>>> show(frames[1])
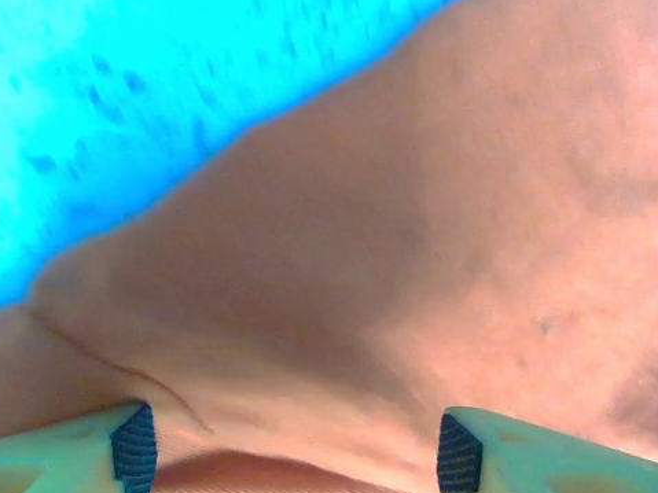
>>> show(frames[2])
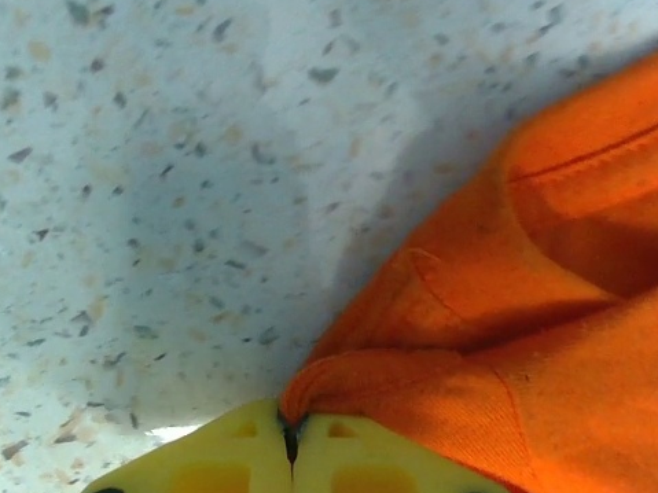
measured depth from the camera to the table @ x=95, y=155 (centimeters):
8
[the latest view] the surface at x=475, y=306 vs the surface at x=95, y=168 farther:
surface at x=475, y=306
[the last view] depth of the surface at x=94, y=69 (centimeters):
7
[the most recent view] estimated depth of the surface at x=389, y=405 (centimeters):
10
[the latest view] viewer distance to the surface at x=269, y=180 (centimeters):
9
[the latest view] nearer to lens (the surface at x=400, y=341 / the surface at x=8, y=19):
surface at x=8, y=19
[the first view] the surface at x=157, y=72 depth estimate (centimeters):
9
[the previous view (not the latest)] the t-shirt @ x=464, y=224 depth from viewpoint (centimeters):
13
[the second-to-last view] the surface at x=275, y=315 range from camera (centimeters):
11
